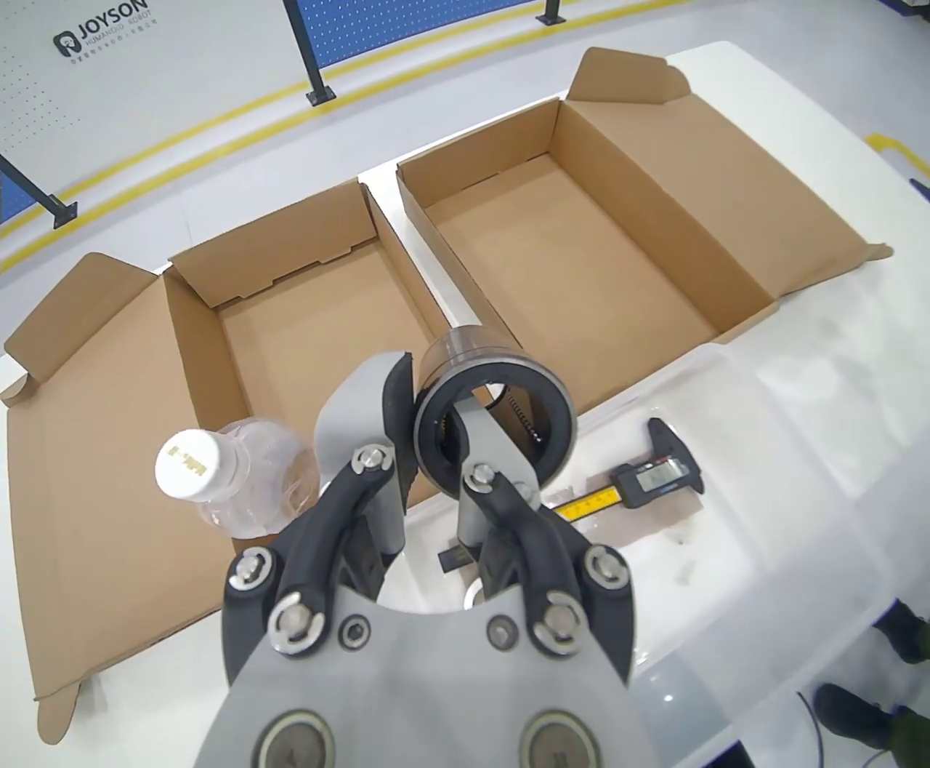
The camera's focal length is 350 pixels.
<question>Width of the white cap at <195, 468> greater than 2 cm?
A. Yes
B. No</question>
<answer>A</answer>
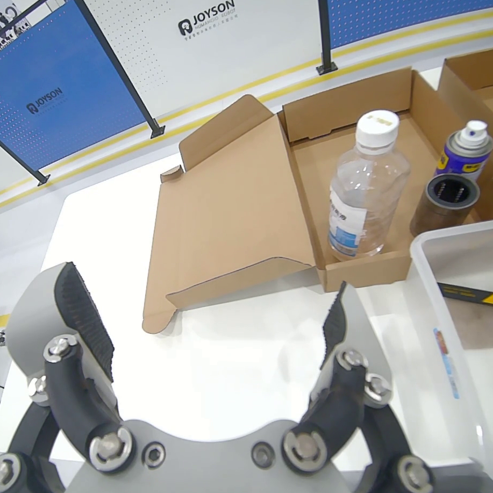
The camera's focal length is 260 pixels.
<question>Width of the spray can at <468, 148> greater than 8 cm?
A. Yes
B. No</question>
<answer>B</answer>
